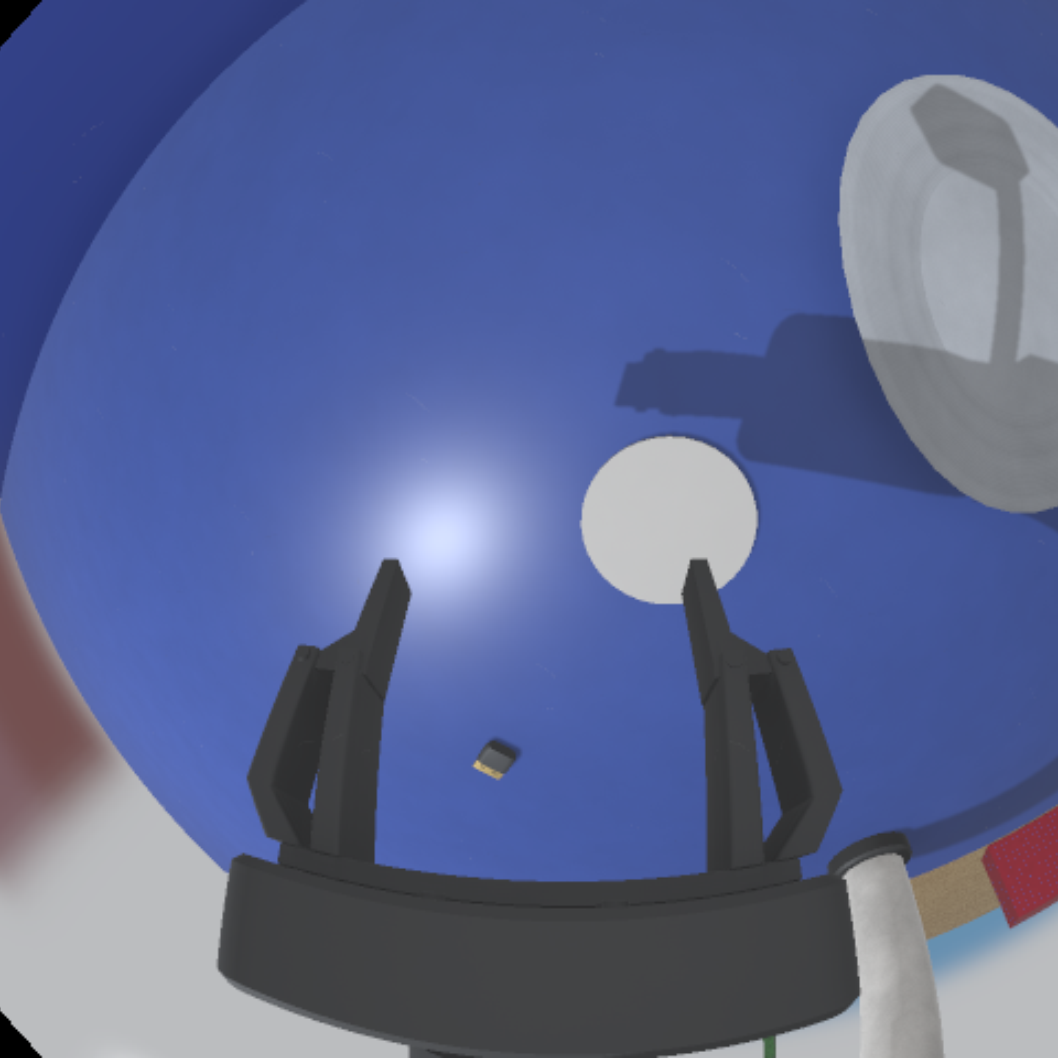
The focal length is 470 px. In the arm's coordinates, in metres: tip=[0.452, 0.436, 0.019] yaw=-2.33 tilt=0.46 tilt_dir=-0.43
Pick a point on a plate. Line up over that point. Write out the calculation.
Plate: at (990, 289)
Spot straight below the gripper: (587, 490)
Offset right in the image ≈ 0.233 m
Offset up in the image ≈ 0.135 m
Image right, in the arm's axes = (cos(yaw), sin(yaw)) = (cos(-2.33), sin(-2.33)) = (-0.688, -0.725)
Image up, in the arm's axes = (-sin(yaw), cos(yaw)) = (0.725, -0.688)
Move = offset right × image right + offset up × image up = 0.233 × (-0.688, -0.725) + 0.135 × (0.725, -0.688) = (-0.062, -0.262) m
Target = tip + move = (0.452, 0.436) + (-0.062, -0.262) = (0.390, 0.174) m
Distance to move = √((-0.062)² + (-0.262)²) = 0.269 m
Lined up before the move (within 0.02 m)? 0.269 ≥ 0.02, so no
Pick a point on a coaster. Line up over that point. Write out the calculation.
Coaster: at (666, 516)
Spot straight below the gripper: (587, 490)
Offset right in the image ≈ 0.043 m
Offset up in the image ≈ -0.012 m
Image right, in the arm's axes = (cos(yaw), sin(yaw)) = (cos(-2.33), sin(-2.33)) = (-0.688, -0.725)
Image up, in the arm's axes = (-sin(yaw), cos(yaw)) = (0.725, -0.688)
Move = offset right × image right + offset up × image up = 0.043 × (-0.688, -0.725) + (-0.012) × (0.725, -0.688) = (-0.038, -0.023) m
Target = tip + move = (0.452, 0.436) + (-0.038, -0.023) = (0.414, 0.413) m
Distance to move = √((-0.038)² + (-0.023)²) = 0.044 m
Lined up before the move (within 0.02 m)? 0.044 ≥ 0.02, so no
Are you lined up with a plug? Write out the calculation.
Plug: at (494, 759)
Spot straight below the gripper: (587, 490)
Offset right in the image ≈ -0.068 m
Offset up in the image ≈ -0.206 m
Image right, in the arm's axes = (cos(yaw), sin(yaw)) = (cos(-2.33), sin(-2.33)) = (-0.688, -0.725)
Image up, in the arm's axes = (-sin(yaw), cos(yaw)) = (0.725, -0.688)
Move = offset right × image right + offset up × image up = -0.068 × (-0.688, -0.725) + (-0.206) × (0.725, -0.688) = (-0.103, 0.191) m
Target = tip + move = (0.452, 0.436) + (-0.103, 0.191) = (0.349, 0.627) m
Distance to move = √((-0.103)² + 0.191²) = 0.217 m
Lined up (within 0.02 m)? 0.217 ≥ 0.02, so no
